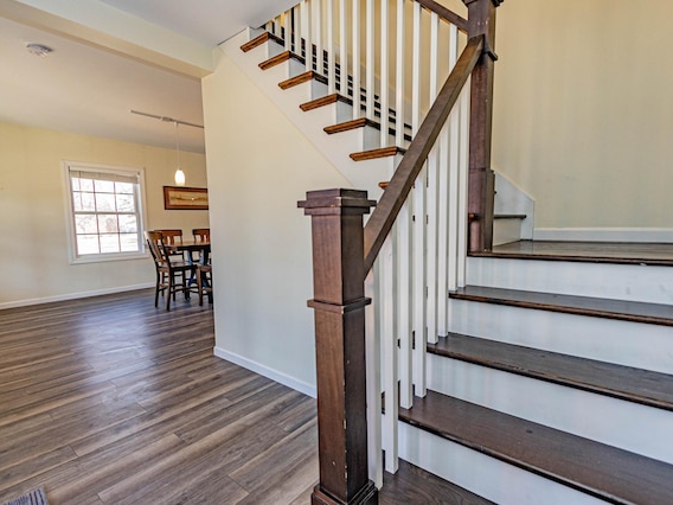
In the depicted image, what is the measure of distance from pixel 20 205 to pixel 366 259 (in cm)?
607

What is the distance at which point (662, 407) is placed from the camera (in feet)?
3.02

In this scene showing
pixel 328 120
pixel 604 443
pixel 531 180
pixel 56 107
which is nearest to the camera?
pixel 604 443

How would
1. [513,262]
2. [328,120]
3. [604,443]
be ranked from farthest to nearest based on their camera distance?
1. [328,120]
2. [513,262]
3. [604,443]

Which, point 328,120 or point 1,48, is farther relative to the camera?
point 1,48

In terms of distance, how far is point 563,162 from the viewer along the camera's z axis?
7.61ft

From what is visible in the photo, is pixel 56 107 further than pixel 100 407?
Yes

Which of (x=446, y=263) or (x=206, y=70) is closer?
(x=446, y=263)

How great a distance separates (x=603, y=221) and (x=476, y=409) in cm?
176

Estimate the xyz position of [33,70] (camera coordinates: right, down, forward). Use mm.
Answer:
(-2667, -1604, 3089)

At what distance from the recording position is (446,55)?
2.75 m

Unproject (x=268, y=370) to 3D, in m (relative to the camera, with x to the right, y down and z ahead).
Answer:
(-0.50, 0.88, 2.57)

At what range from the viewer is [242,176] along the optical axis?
259cm

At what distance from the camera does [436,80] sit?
1.63 m

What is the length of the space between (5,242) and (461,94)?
611 centimetres

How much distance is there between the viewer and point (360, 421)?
3.10ft

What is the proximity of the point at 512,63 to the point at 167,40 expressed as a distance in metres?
2.42

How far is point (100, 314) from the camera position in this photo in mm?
4450

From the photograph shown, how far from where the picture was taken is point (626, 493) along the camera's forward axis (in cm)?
84

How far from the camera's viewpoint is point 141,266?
6.19 metres

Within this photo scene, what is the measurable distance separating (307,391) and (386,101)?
1856 millimetres

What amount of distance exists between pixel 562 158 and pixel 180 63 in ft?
9.07

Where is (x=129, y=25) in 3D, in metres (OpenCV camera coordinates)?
(-1.28, -1.41, 2.16)
